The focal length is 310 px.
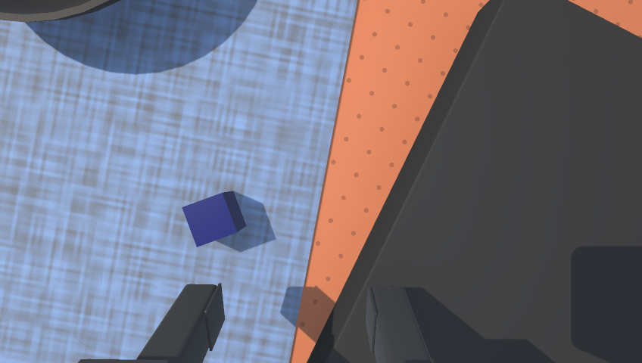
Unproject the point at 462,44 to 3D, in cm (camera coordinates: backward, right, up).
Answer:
(-16.2, 7.3, 7.1)

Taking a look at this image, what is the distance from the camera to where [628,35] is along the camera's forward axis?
5.21 inches

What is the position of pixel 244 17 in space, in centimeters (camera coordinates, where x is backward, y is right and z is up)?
(-15.9, -3.9, 8.4)

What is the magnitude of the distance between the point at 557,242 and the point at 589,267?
18 mm

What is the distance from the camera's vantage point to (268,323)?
162 mm

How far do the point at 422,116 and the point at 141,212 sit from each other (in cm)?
15.4

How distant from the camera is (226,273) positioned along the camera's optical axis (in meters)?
0.16

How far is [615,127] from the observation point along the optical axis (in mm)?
133

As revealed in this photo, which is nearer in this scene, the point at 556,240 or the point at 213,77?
the point at 556,240

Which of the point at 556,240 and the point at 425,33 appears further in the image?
the point at 425,33

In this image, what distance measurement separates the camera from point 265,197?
0.528ft

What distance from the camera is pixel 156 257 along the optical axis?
160 mm

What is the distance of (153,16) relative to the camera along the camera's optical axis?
0.519 feet

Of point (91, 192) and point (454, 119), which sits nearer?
point (454, 119)

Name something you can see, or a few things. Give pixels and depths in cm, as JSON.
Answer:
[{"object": "cube", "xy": [214, 218], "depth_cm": 14.1}, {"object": "box", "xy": [516, 200], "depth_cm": 13.2}]

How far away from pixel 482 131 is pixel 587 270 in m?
0.07

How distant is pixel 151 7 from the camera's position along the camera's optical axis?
158 mm

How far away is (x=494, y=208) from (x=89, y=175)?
0.19 meters
